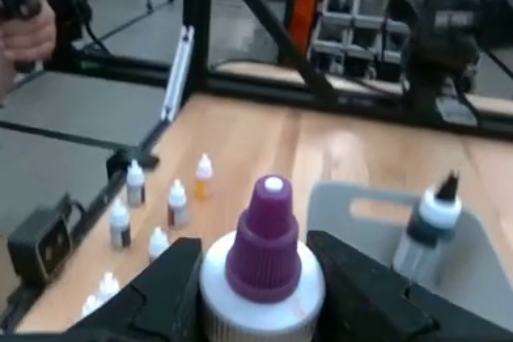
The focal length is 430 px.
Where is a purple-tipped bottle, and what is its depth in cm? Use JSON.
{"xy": [262, 258], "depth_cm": 7.9}
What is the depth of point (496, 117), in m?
0.663
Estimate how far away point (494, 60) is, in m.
3.072
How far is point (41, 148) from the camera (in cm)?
204.8
